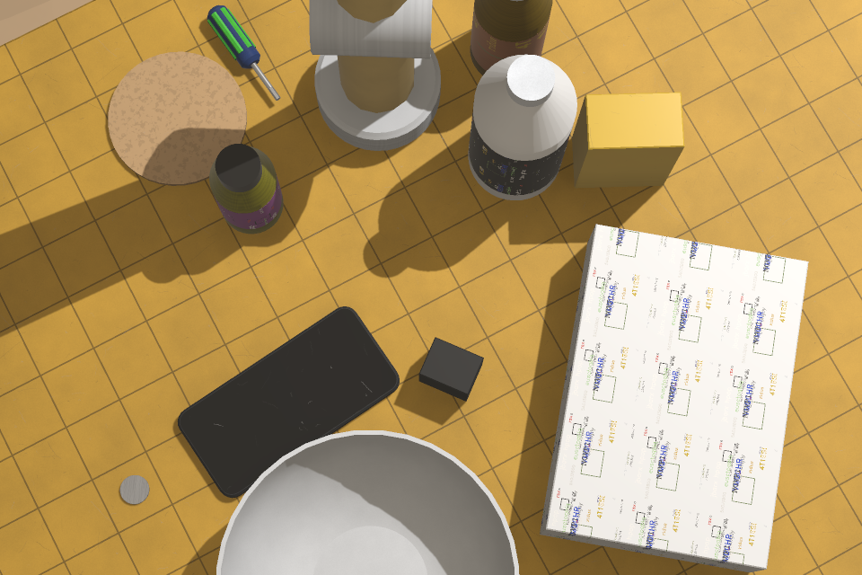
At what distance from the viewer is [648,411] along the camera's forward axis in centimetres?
112.5

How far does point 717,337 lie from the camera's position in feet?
3.726

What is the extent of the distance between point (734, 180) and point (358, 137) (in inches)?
10.75

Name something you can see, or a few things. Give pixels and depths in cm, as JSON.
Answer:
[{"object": "box", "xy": [675, 399], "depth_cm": 112.7}, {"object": "coaster", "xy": [176, 117], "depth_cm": 121.9}]

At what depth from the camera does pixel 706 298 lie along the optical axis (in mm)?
1141

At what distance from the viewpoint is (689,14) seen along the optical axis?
124.3cm

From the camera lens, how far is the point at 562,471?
3.663 ft

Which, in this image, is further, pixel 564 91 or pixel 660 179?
pixel 660 179

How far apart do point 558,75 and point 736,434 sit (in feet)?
0.870

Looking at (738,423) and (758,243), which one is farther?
(758,243)

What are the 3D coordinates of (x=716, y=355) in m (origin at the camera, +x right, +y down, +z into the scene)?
(0.192, 0.045, 1.133)

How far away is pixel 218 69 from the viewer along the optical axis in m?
1.227

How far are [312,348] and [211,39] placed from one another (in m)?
0.243

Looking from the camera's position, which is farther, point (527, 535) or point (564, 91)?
point (527, 535)

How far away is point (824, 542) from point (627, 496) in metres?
0.157

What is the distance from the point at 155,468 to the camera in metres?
1.172

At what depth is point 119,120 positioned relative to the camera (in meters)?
1.218

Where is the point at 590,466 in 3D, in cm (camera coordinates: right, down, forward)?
(10.5, 11.8, 111.7)
